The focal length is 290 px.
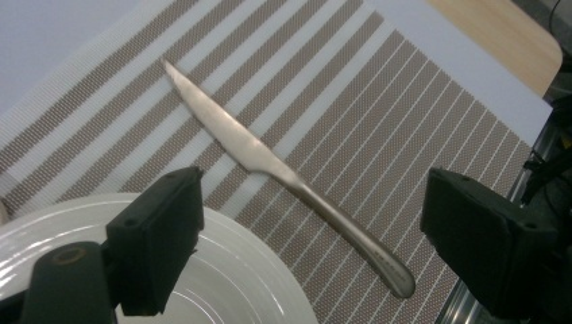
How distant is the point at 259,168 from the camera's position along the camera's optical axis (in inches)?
8.28

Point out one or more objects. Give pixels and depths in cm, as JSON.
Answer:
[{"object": "steel knife", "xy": [270, 162], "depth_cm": 21.2}]

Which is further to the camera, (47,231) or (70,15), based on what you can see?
(70,15)

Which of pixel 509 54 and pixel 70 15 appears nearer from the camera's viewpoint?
pixel 70 15

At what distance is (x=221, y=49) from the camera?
22.4 cm

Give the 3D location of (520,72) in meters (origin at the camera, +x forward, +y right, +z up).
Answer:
(0.266, 0.215, 0.082)

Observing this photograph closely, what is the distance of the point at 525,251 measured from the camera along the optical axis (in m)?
0.06

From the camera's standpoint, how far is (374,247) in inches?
8.21

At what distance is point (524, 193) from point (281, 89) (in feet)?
0.72

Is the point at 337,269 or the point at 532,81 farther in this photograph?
the point at 532,81

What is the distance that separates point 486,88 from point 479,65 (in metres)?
0.02

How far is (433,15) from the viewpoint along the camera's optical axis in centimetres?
26.1

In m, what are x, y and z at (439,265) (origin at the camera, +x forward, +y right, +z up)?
(0.220, 0.116, -0.078)

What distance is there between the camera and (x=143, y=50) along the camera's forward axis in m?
0.22

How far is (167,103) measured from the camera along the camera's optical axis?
21.1 cm

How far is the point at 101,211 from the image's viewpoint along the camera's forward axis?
15.8 cm

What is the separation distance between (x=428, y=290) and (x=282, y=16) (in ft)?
0.79

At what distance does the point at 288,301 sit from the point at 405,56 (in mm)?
214
